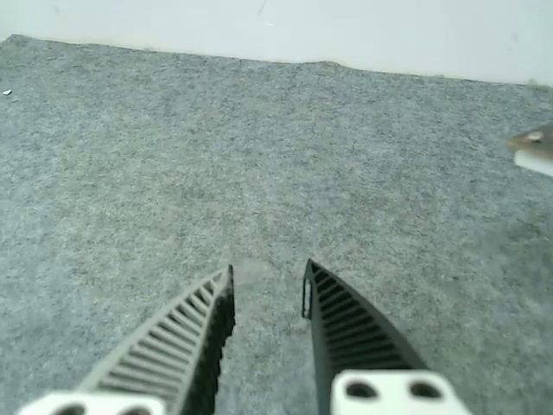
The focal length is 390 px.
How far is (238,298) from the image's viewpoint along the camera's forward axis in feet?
0.747

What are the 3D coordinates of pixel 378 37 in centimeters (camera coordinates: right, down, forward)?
(9.4, -15.5, 35.6)

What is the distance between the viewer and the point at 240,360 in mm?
205

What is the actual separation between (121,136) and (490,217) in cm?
28.6

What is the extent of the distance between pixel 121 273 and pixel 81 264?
0.028 meters

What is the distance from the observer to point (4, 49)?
0.424 m

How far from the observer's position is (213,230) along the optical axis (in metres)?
0.260

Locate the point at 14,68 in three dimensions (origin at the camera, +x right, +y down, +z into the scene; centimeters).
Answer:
(-26.6, -14.2, 39.7)

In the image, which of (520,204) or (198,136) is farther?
(198,136)

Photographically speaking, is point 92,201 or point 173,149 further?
point 173,149

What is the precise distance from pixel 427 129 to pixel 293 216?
0.143 metres

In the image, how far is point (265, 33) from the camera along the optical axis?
0.379 m

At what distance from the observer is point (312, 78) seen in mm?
372

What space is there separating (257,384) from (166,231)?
11.6cm

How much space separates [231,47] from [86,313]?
0.290 meters

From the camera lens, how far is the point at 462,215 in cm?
26.2

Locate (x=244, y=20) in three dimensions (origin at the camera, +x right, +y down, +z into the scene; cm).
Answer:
(-2.9, -17.9, 37.5)

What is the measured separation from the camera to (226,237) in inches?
10.09

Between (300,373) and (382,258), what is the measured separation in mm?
87

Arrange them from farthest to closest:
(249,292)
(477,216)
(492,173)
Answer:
(492,173), (477,216), (249,292)

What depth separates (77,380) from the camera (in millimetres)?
201

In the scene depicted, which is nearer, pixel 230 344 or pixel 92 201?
pixel 230 344

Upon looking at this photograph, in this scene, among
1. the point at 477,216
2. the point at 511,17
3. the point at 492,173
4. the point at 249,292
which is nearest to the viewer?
the point at 249,292
